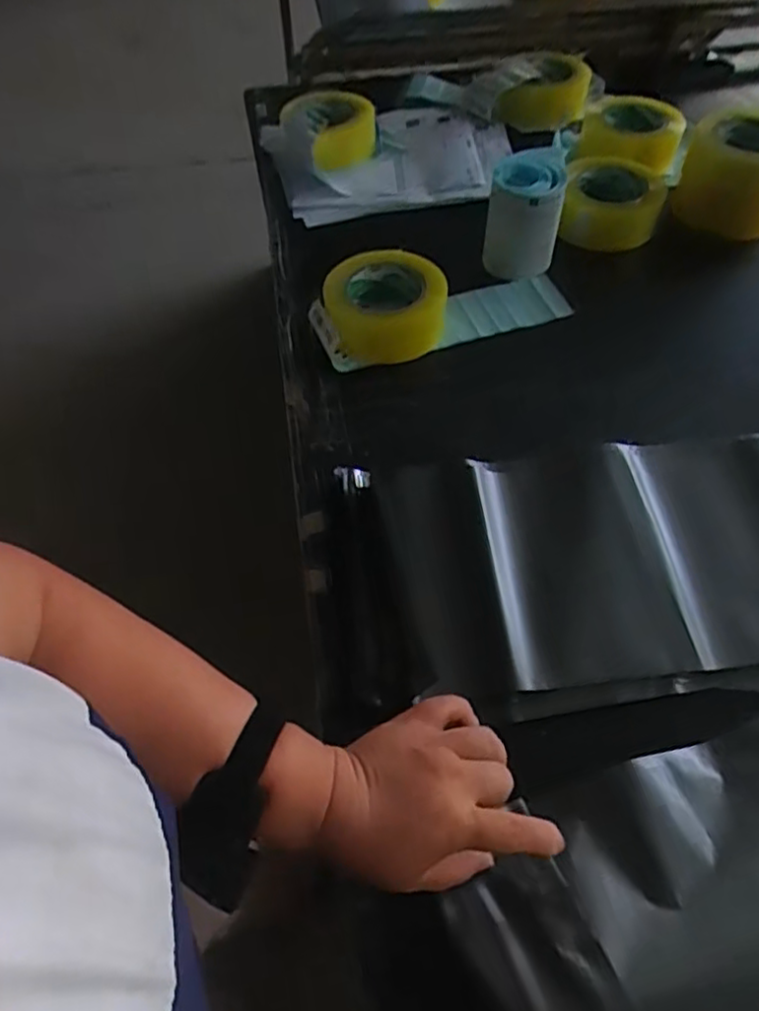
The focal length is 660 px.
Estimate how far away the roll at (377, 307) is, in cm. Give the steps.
Endpoints: (321, 303), (447, 303)
True span ≈ 13.1 cm
Apparent span = 447 − 321 = 126 px
Distance from the camera = focal length × true span / apparent span = 660 × 13.1 / 126 = 68.6 cm
